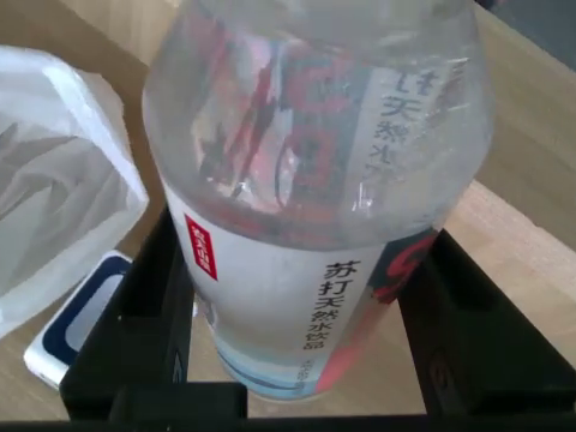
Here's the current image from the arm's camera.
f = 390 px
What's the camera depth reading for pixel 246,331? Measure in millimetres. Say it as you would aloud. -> ninety-five millimetres
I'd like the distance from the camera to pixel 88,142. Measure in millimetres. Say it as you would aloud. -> four hundred eleven millimetres
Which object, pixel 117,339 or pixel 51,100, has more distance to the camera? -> pixel 51,100
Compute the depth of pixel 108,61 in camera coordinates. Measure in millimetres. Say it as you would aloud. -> five hundred thirty-six millimetres
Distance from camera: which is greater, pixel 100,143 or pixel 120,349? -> pixel 100,143
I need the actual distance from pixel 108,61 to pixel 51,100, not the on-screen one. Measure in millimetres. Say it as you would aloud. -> two hundred twenty-four millimetres
